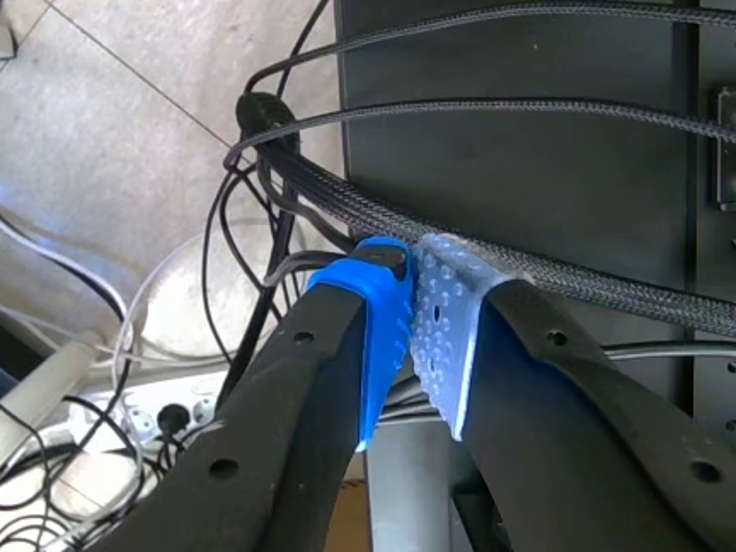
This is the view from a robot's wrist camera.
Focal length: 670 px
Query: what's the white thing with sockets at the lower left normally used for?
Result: it's used to plug several electrical devices into one power source.
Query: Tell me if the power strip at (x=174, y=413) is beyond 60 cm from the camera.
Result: Yes.
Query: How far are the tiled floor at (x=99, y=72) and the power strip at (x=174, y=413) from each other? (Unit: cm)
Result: 40 cm.
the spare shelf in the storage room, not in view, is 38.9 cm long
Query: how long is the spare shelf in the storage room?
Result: 38.9 cm long
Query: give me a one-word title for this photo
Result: cables
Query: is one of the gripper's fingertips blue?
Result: yes, the left fingertip is bright blue.
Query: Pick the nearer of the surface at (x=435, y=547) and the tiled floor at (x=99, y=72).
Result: The surface at (x=435, y=547).
